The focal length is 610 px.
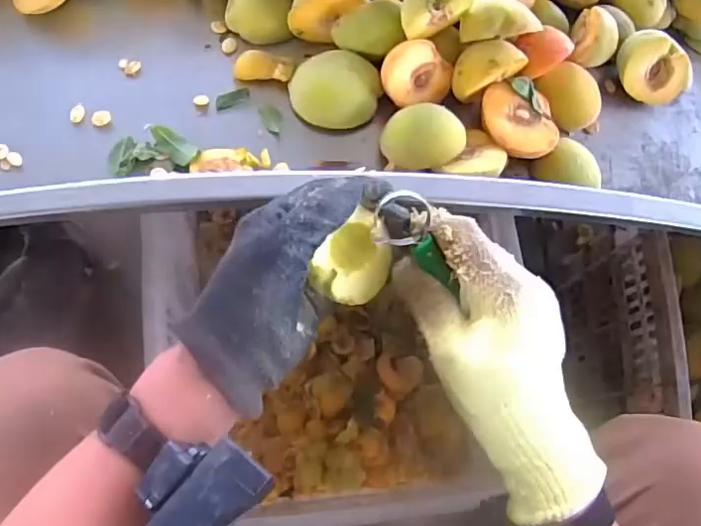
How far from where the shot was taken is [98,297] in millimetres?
762

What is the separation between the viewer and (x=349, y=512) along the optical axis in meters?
0.524

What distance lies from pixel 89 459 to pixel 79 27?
16.24 inches

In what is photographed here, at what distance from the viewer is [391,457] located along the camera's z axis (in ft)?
2.192

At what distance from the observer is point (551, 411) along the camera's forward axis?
1.047 feet

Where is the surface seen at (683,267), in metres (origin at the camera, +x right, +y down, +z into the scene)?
(0.457, -0.019, 0.752)

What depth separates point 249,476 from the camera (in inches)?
10.52

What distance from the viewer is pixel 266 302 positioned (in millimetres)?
295

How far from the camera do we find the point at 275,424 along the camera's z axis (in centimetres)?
67.8

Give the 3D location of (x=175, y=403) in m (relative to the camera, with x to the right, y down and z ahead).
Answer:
(-0.086, 0.069, 0.288)

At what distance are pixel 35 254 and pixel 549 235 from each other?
0.737 metres

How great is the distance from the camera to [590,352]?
2.616ft

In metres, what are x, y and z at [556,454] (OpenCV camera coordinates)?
(0.114, 0.096, 0.307)

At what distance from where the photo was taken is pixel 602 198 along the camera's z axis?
43.0 centimetres

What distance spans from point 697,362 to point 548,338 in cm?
50.0
